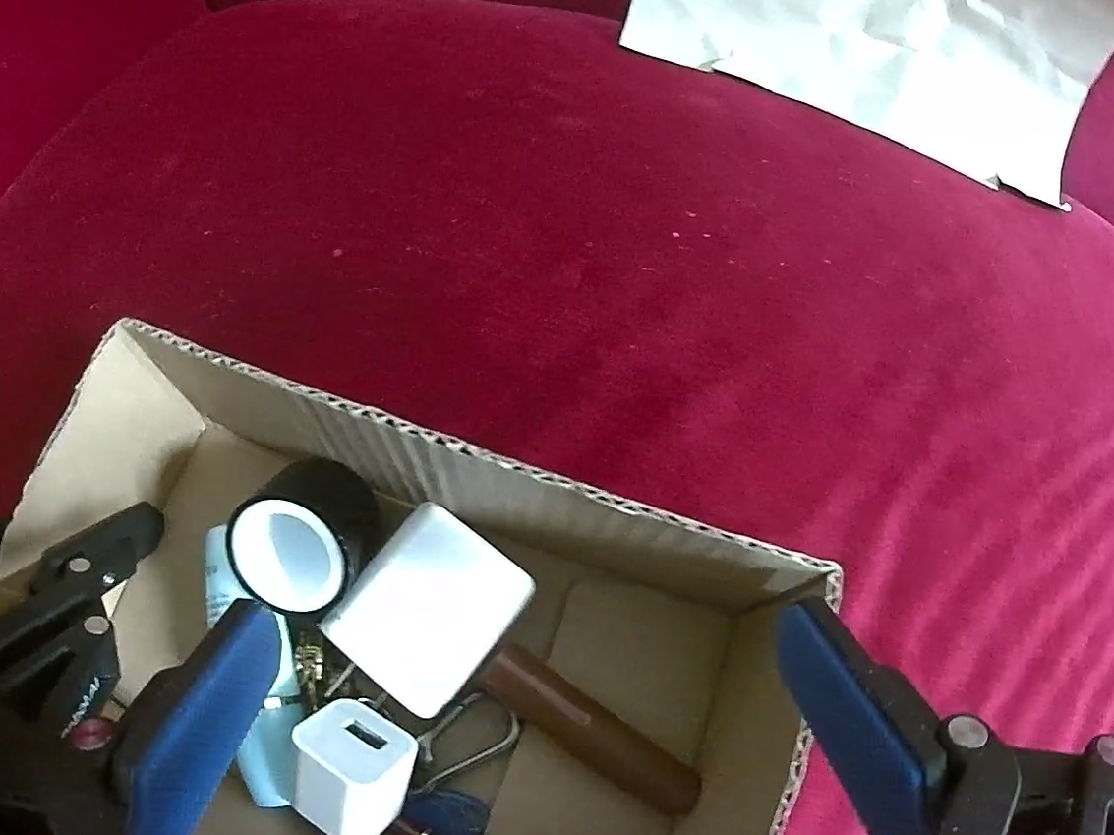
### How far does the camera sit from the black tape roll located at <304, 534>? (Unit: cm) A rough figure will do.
15 centimeters.

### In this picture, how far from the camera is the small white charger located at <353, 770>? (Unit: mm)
129 millimeters.

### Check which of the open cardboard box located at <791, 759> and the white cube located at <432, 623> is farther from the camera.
The white cube.

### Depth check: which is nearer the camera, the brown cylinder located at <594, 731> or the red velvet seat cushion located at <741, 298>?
The brown cylinder.

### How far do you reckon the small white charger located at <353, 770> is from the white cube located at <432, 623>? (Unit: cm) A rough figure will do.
5 centimeters.

